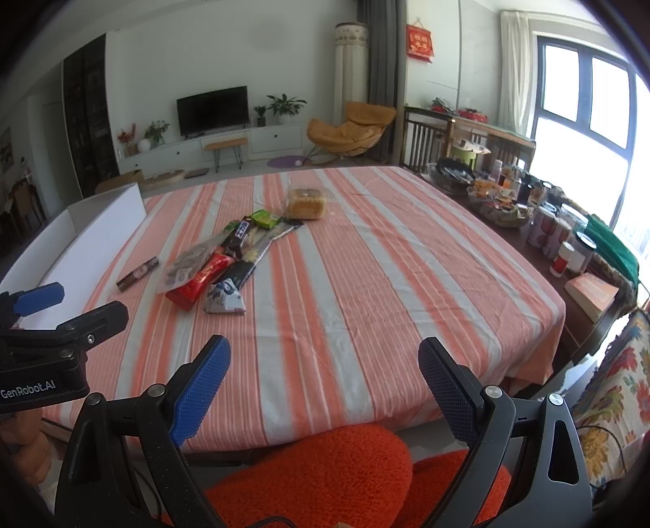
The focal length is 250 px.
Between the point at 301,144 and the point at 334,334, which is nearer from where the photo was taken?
the point at 334,334

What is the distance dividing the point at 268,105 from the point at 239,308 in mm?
2962

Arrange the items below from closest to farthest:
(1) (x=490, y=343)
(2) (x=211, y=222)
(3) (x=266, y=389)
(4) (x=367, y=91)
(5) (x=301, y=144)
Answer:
(3) (x=266, y=389), (1) (x=490, y=343), (2) (x=211, y=222), (4) (x=367, y=91), (5) (x=301, y=144)

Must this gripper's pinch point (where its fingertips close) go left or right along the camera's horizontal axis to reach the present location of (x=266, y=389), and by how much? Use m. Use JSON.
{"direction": "left", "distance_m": 0.056}

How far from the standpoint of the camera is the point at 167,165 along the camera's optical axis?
240.5cm

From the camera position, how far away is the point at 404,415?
0.231 metres

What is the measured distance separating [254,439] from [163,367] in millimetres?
137

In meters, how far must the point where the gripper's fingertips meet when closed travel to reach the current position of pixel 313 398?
0.129

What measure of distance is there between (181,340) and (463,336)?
0.350 metres

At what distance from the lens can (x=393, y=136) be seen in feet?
7.717

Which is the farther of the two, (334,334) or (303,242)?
(303,242)

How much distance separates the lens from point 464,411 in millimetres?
64

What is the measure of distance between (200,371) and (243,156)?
117.68 inches

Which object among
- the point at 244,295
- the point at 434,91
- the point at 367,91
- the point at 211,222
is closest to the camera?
the point at 244,295

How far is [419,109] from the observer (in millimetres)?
1839

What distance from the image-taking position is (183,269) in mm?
312

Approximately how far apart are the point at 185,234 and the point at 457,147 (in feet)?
6.404

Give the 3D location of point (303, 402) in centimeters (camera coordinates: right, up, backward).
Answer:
(-1.7, -12.9, -21.7)

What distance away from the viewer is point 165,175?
7.738 feet

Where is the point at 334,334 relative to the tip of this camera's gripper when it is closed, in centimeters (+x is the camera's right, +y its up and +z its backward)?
(1.4, -3.9, -15.3)

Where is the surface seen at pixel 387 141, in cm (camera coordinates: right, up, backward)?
(71.5, 138.2, -240.7)

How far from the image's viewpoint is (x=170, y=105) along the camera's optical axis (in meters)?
2.111

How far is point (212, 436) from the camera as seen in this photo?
184mm

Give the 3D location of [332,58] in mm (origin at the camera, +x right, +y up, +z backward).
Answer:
(128, 2518, -2212)

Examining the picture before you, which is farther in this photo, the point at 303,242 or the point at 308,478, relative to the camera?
the point at 303,242

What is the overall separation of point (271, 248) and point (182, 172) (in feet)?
8.760

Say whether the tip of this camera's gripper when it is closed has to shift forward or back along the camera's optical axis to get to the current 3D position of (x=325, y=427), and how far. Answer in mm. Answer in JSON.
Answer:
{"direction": "forward", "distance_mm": 75}
